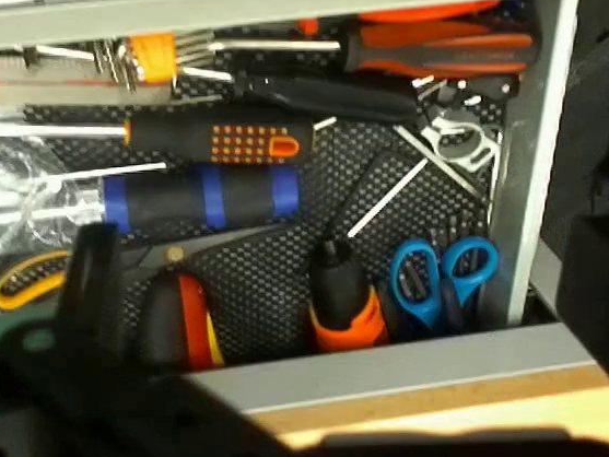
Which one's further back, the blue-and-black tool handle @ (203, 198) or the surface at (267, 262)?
surface at (267, 262)

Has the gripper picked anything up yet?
Nothing that can be seen.

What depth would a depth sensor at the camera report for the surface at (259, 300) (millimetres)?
521

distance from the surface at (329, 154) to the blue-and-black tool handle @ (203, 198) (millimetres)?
82

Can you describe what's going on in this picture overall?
An open drawer with a dark textured liner is seen from above, filled with a jumble of hand tools. Several screwdrivers and other handled tools lie inside, along with a pair of scissors and some clear plastic. Dark, blurry parts of what looks like the gripper show at the edges of the view.

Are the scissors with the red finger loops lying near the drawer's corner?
Scissors are there, but their loops are blue.

